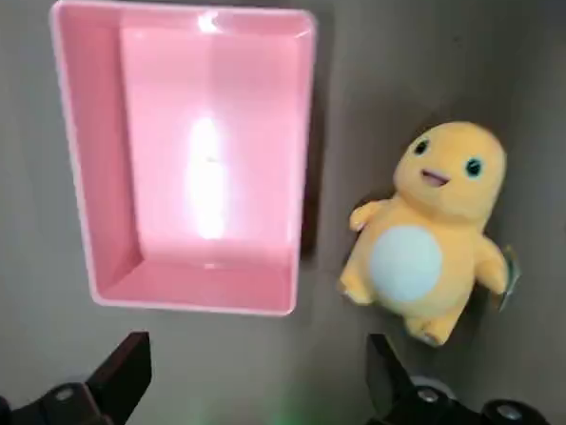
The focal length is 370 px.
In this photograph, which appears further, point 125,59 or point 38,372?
point 38,372

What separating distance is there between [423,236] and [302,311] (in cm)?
23.1

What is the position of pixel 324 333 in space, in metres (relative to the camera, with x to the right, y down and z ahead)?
(0.064, 0.187, 0.564)

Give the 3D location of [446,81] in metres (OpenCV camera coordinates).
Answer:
(0.196, -0.157, 0.444)

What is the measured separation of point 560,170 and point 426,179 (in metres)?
0.23

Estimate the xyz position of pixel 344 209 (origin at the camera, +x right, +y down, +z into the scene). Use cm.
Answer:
(8.3, -0.4, 49.8)

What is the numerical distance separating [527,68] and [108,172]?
1.676ft

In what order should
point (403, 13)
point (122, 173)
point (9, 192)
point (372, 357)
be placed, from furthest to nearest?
point (9, 192) > point (122, 173) > point (403, 13) > point (372, 357)

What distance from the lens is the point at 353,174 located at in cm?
48.3

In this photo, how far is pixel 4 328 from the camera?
1.880 ft

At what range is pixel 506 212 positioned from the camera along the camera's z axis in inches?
19.52

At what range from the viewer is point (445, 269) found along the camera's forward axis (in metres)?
0.39

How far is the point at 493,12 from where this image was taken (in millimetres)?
420

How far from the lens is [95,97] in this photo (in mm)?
398

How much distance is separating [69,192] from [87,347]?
25.9cm

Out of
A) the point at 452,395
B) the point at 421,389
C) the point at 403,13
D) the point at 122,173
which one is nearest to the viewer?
the point at 421,389

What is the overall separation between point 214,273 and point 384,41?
0.36m

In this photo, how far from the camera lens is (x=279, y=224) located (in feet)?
1.66

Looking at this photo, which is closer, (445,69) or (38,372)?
(445,69)

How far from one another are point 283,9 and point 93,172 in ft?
0.93

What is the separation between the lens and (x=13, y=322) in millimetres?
569

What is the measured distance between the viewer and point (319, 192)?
491mm

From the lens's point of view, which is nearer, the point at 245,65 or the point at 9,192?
the point at 245,65
